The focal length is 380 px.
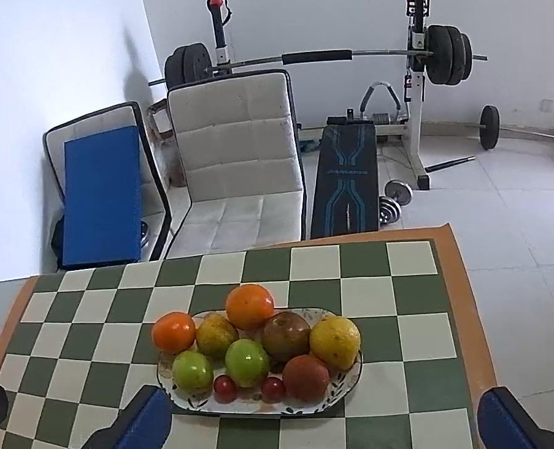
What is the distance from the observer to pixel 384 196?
168.4 centimetres

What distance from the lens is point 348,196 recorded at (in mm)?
1653

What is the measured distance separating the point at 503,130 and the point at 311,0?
150.2 centimetres

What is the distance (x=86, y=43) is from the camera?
1.404 meters

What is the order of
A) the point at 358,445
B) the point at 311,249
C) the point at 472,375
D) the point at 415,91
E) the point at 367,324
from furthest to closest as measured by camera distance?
the point at 415,91 > the point at 311,249 > the point at 367,324 > the point at 472,375 > the point at 358,445

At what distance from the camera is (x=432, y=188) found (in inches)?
73.81

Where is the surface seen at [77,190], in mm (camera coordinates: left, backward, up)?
(666, -1139, 135)

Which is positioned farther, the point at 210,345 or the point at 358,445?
the point at 210,345

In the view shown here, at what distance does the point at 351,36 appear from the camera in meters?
1.965

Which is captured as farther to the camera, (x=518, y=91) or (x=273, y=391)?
(x=518, y=91)

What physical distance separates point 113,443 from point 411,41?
2.004 metres

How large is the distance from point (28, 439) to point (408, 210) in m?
1.733

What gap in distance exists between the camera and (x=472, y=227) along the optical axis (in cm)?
160.3

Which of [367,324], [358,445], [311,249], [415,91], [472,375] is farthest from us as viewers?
[415,91]

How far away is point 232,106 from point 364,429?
99.5 cm

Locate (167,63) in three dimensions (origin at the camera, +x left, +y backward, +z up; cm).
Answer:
(55.6, -172.4, 81.6)

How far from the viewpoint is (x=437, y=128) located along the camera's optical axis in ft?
7.482

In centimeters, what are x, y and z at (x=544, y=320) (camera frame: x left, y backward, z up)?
(-102.8, -115.9, -33.9)

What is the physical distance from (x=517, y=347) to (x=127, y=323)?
1.258 metres

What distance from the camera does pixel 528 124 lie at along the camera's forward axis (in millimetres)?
2134

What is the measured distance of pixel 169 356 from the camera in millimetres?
487

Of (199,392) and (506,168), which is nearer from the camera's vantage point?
(199,392)

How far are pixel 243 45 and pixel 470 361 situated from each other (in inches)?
82.85
